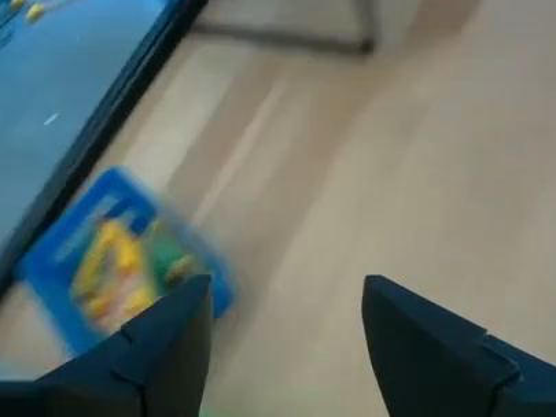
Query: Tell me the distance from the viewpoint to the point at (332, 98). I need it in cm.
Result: 38.6 centimetres from the camera.
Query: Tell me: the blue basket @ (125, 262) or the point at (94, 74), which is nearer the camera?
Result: That's the blue basket @ (125, 262).
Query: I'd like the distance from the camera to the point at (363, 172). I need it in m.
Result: That's 0.344 metres.
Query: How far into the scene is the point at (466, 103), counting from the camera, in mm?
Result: Its depth is about 341 millimetres.
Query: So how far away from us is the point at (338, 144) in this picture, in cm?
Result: Roughly 36.2 centimetres.
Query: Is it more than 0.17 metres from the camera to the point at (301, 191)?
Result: yes
